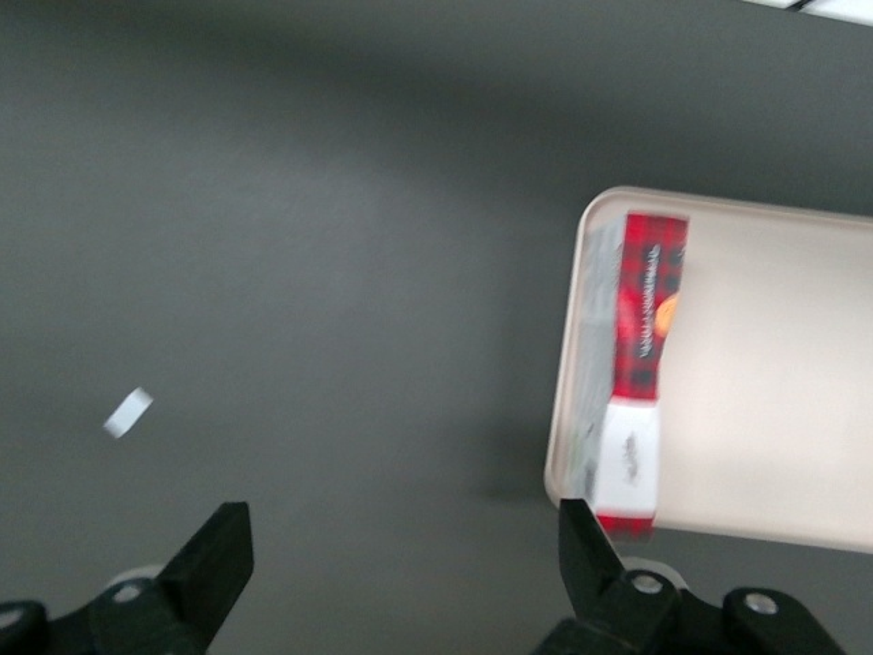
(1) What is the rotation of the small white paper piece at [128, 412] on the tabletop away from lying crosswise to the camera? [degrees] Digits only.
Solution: 48
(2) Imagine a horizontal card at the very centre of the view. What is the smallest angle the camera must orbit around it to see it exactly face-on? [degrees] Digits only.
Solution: 2
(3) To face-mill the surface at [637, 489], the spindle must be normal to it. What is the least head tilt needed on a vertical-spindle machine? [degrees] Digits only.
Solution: 3
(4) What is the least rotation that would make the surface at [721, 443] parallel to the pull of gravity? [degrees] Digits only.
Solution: 90
